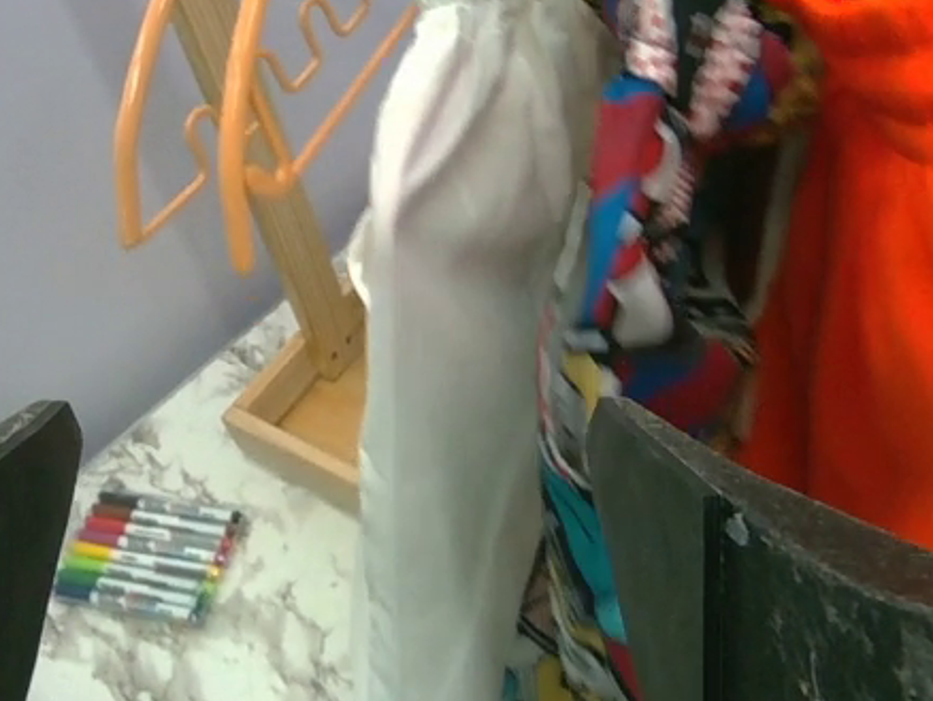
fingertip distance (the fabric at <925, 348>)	18 centimeters.
